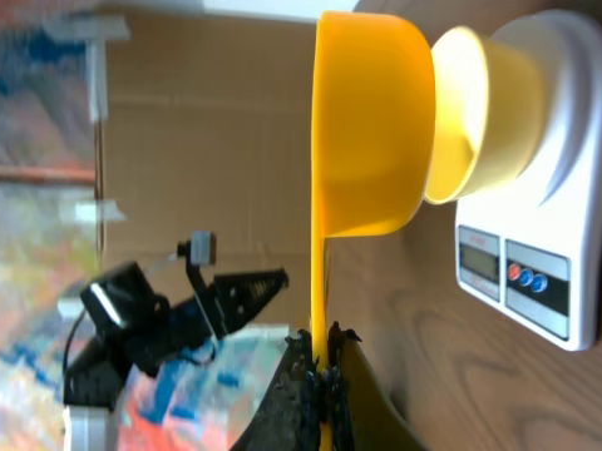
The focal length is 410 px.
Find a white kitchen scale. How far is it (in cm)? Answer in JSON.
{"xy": [531, 226], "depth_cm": 27.9}
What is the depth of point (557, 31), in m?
0.244
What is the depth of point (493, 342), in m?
0.357
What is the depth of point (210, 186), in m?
1.057
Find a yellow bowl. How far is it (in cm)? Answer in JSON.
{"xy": [488, 80], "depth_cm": 23.0}
